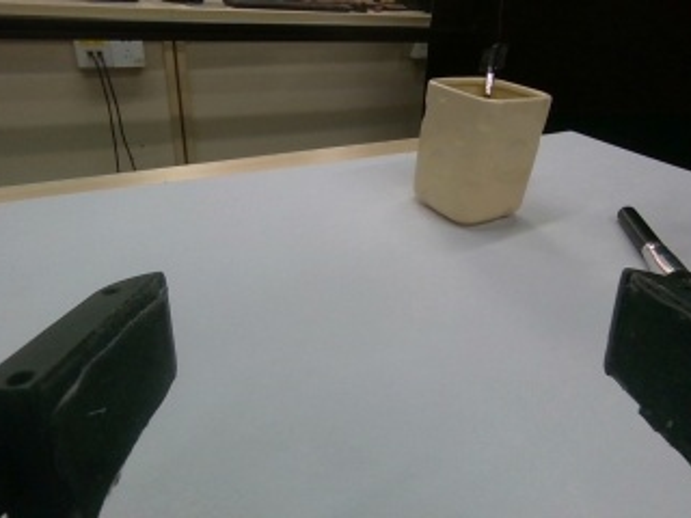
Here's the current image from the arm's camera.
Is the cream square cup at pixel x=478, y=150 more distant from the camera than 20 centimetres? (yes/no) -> yes
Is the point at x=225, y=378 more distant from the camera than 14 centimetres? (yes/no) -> yes
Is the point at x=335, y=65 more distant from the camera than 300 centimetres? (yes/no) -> no
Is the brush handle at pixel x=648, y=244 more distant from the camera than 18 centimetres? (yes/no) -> yes
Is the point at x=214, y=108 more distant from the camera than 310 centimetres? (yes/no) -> no
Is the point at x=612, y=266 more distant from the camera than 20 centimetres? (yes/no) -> yes
